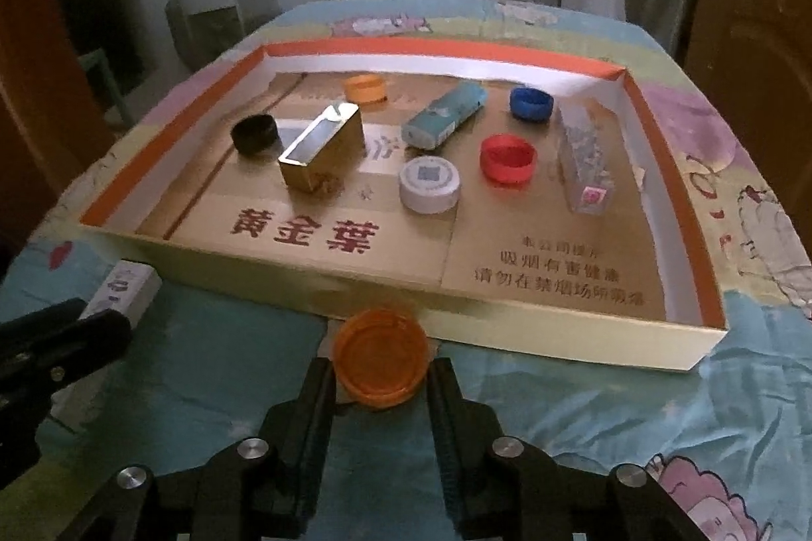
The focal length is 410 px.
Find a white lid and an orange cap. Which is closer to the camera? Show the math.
White lid: pixel (430, 181), depth ≈ 19.1 cm
Orange cap: pixel (378, 349), depth ≈ 12.5 cm
Depths: 12.5 < 19.1
Closer: orange cap
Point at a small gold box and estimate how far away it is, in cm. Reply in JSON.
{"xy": [323, 152], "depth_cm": 21.1}
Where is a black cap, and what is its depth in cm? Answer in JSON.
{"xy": [253, 134], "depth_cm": 23.5}
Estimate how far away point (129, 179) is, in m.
0.206
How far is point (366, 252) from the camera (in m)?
0.184
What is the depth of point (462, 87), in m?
0.253
